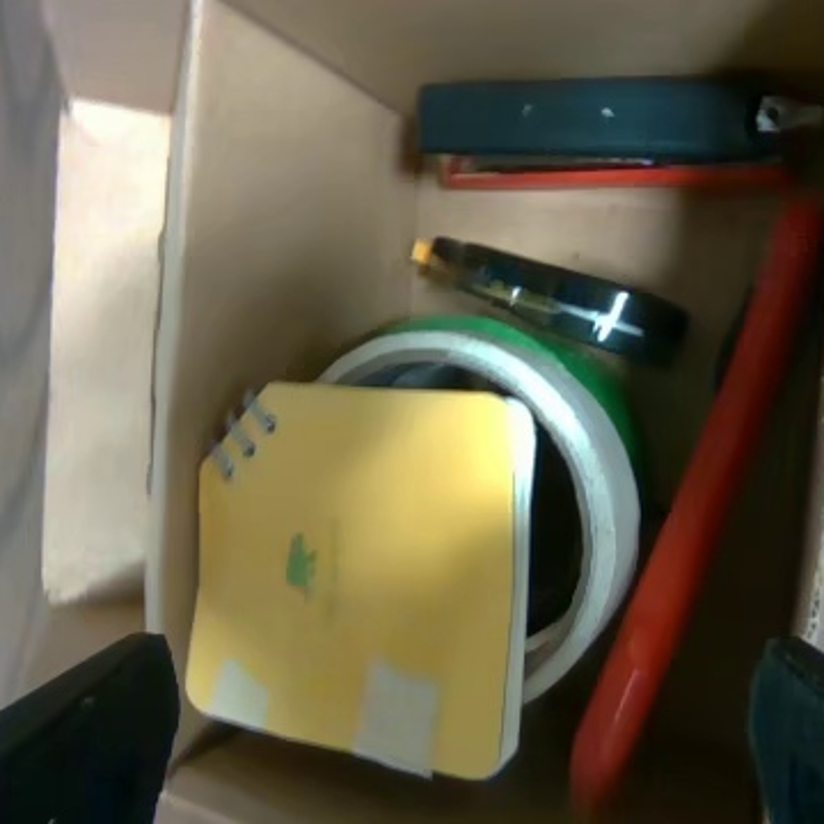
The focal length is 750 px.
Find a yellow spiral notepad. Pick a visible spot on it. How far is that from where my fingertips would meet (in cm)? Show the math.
Where the fingertips would meet: pixel (449, 676), depth ≈ 9.5 cm
Yellow spiral notepad: pixel (367, 481), depth ≈ 15.8 cm
Ahead = object depth - fingertip depth = 15.8 - 9.5 = 6.3 cm
Right of the fingertips ≈ -1.8 cm
Down from the fingertips ≈ -1.9 cm
Distance = √(ahead² + right² + down²) = √(6.3² + (-1.8)² + (-1.9)²) = 6.8 cm
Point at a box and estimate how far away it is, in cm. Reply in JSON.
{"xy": [305, 197], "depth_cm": 20.6}
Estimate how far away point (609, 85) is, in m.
0.183
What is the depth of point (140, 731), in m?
0.087
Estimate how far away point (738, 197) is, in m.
0.206
